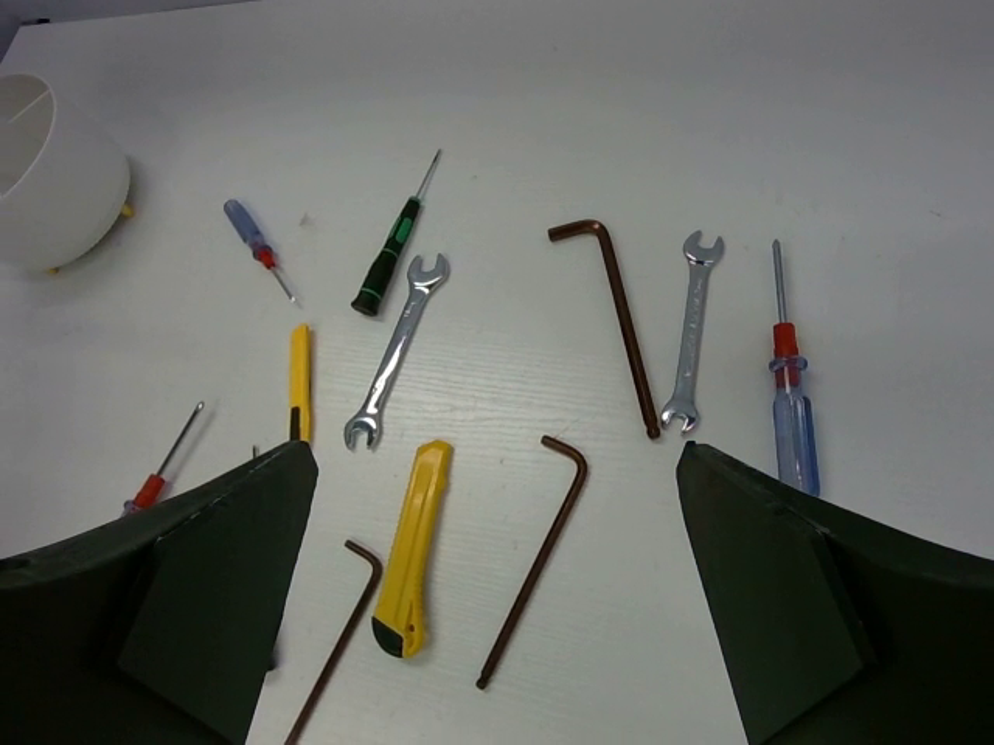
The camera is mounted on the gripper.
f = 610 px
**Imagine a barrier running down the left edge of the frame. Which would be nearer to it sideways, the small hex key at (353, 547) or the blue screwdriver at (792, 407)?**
The small hex key

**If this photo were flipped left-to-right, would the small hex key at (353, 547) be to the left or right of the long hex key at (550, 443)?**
Right

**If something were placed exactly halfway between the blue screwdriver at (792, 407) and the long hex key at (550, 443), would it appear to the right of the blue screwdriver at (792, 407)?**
No

